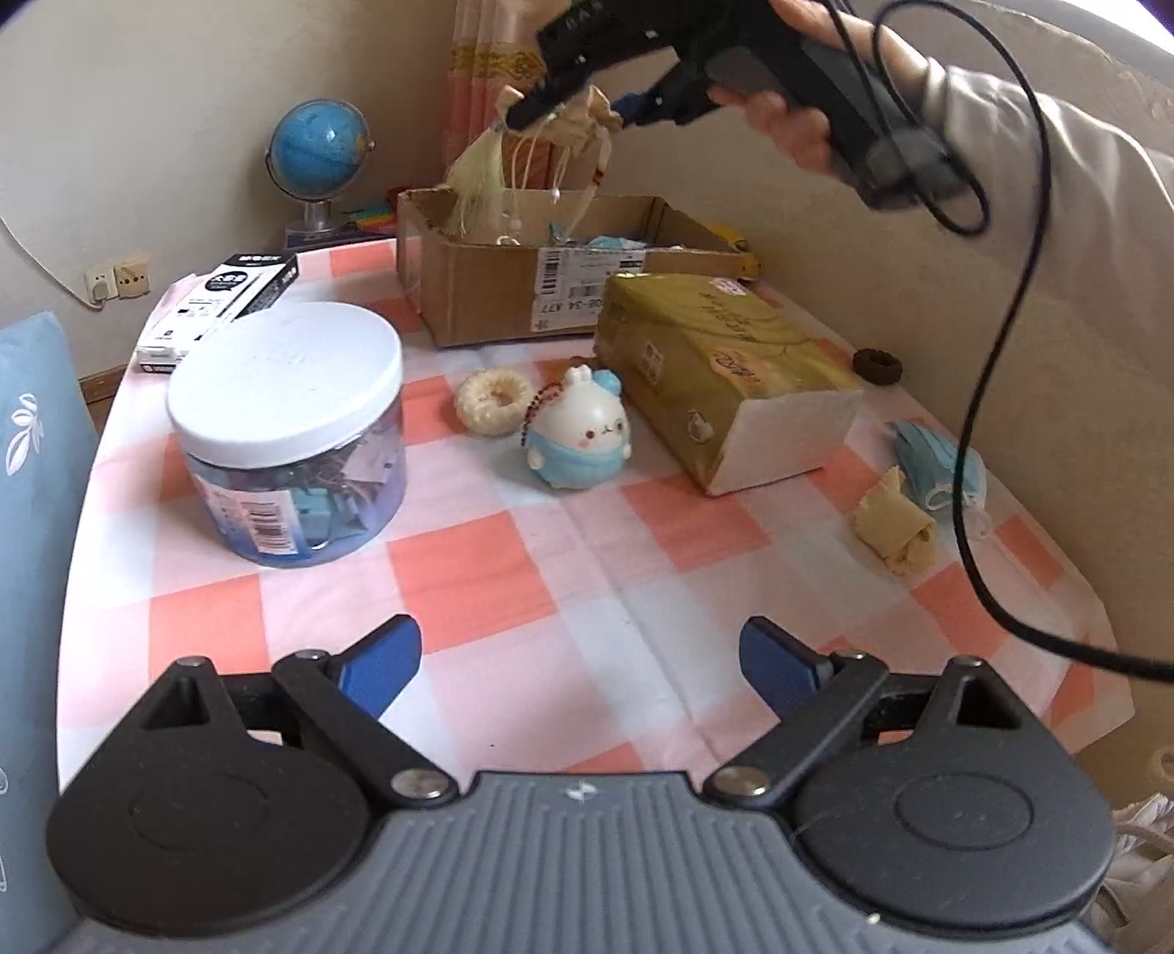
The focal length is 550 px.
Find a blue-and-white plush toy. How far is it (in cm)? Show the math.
Location: (577, 439)
Opposite edges: (563, 378), (588, 487)
Size in the image = √((588 - 563)² + (487 - 378)²) = 112 px
Actual size ≈ 4.9 cm
Distance from the camera = focal length × actual size / size in the image = 550 × 4.9 / 112 = 24.1 cm
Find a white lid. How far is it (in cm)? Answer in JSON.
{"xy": [283, 385], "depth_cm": 17.3}
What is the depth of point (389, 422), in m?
0.20
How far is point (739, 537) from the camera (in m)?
0.25
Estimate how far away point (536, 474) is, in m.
0.26
